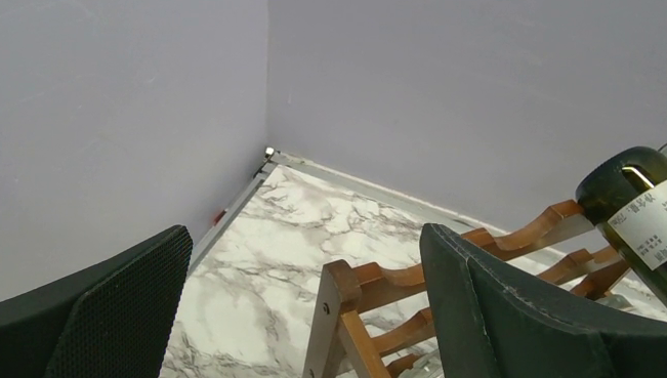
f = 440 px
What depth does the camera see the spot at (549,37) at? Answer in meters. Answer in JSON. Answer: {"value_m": 0.500}
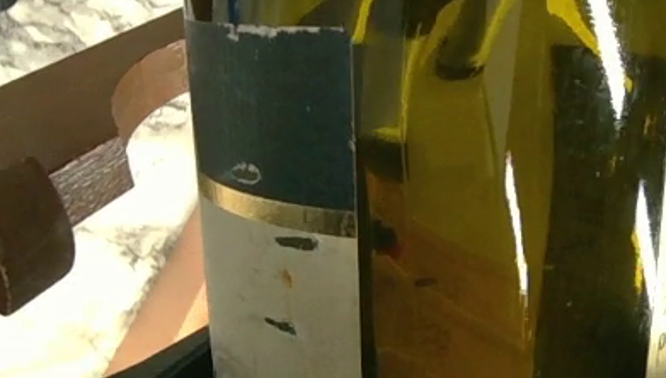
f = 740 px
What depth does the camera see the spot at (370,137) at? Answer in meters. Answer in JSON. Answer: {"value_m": 0.079}
